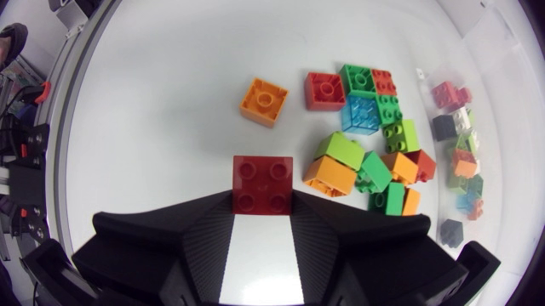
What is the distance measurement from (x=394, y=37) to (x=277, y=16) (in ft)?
0.61

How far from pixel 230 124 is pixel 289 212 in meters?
0.10

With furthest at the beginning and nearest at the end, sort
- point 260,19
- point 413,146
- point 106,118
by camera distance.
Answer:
point 260,19 → point 106,118 → point 413,146

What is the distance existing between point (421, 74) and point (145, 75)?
1.217ft

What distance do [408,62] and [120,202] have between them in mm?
403

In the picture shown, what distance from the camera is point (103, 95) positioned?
173mm

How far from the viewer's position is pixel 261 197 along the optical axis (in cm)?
9.5

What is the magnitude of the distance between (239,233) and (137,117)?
15.2 cm

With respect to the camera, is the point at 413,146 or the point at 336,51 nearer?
the point at 413,146

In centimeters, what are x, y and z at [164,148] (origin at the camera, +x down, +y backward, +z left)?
(0.5, -16.4, 9.3)

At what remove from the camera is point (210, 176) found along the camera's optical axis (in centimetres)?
16.1

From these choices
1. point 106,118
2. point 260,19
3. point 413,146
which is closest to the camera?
point 413,146

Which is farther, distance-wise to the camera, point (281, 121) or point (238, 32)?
point (238, 32)

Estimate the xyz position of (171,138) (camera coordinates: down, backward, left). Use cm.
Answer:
(-0.4, -16.6, 8.7)

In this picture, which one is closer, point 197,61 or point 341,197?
point 341,197

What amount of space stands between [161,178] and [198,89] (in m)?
0.09

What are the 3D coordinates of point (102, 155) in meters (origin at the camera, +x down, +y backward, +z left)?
(0.013, -0.158, 0.178)

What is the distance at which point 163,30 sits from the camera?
0.643 feet

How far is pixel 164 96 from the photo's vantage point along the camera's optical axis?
17.5cm

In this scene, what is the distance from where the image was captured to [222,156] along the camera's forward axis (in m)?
0.17

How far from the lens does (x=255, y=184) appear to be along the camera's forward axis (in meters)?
0.10

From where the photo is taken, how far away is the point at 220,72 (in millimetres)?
184

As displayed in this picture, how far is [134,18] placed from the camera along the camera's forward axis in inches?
7.97
